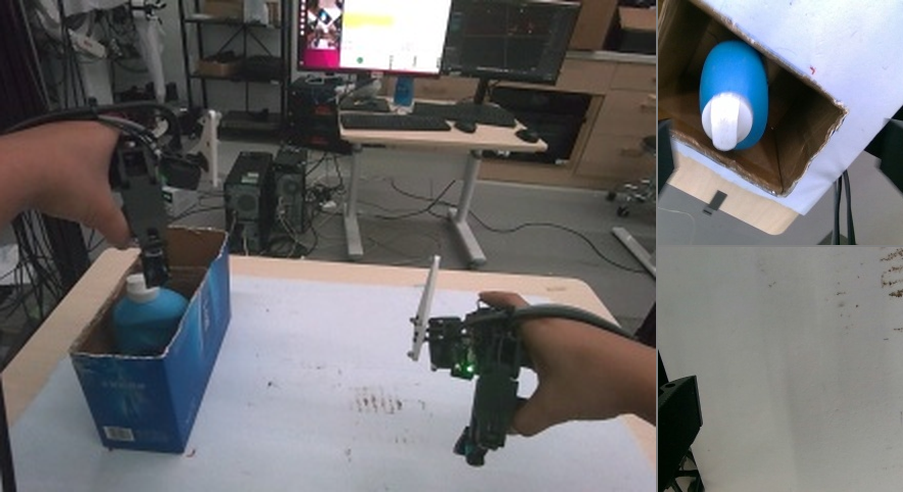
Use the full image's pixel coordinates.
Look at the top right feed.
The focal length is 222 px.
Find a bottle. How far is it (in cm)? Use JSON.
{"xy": [735, 94], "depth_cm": 14.4}
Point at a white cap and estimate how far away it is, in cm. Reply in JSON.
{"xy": [726, 120], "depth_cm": 13.3}
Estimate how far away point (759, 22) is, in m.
0.300
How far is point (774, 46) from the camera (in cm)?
30.9
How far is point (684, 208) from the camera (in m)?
1.234
